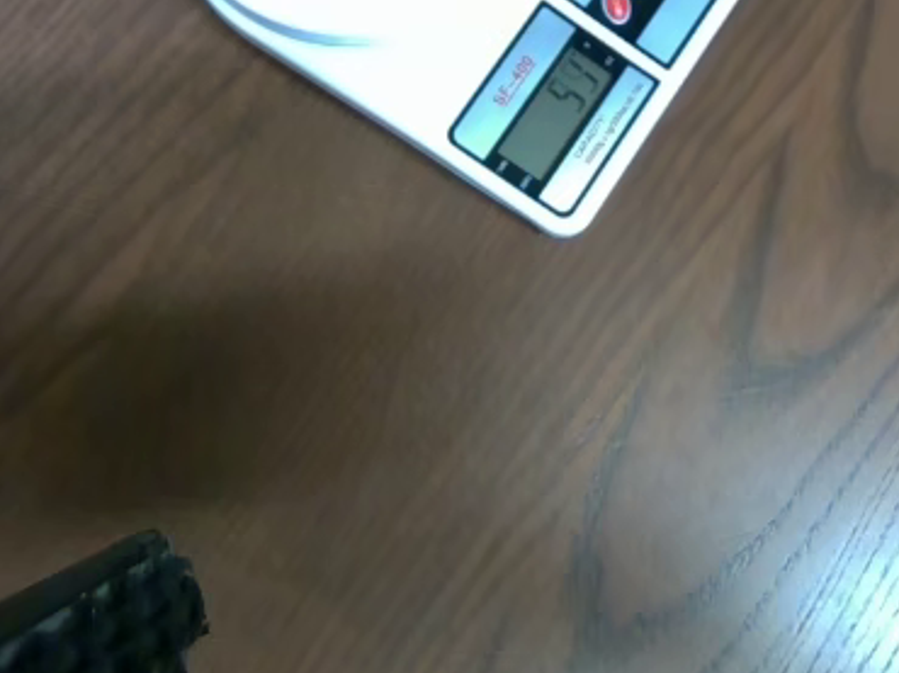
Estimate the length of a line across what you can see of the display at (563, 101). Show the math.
True size ≈ 5.0 cm
Opposite edges: (520, 166), (591, 62)
Size in the image = sqrt((591 - 520)^2 + (166 - 62)^2) = 126 px
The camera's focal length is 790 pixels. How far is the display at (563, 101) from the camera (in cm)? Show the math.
Distance = focal length * true size / size in the image = 790 * 5.0 / 126 = 31.3 cm
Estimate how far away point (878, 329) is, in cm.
31.2
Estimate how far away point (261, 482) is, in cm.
29.1
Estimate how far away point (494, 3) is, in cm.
30.2
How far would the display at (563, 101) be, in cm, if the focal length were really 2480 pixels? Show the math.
Distance = focal length * true size / size in the image = 2480 * 5.0 / 126 = 98.4 cm
